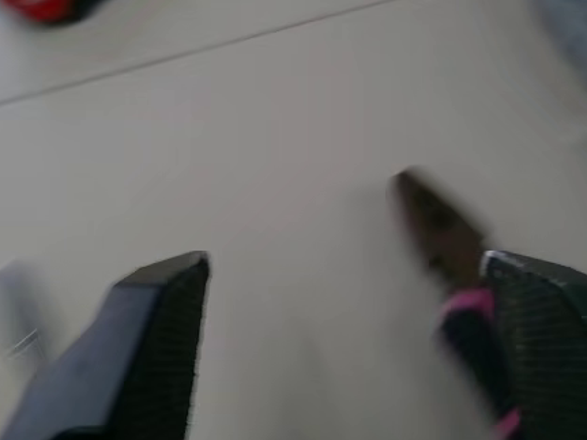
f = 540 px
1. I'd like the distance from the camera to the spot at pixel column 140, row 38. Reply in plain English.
10.5 in or so.
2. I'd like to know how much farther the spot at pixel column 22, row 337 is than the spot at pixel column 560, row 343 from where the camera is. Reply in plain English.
About 3.6 in further away.
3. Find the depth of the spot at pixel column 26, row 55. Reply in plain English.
About 10.1 in.
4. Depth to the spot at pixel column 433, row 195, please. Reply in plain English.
Around 7.7 in.
